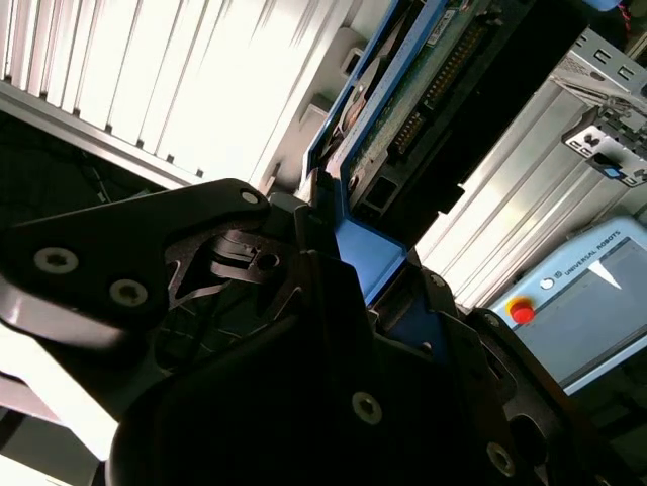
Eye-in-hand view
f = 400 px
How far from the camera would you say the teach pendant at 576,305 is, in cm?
About 54.9 centimeters from the camera.
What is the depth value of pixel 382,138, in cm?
Depth: 13.9 centimeters.
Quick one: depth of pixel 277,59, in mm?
440 millimeters or so.
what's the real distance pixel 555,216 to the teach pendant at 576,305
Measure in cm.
Around 13.4 centimeters.
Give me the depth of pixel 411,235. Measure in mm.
Looks like 136 millimeters.
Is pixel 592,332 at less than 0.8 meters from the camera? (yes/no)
yes
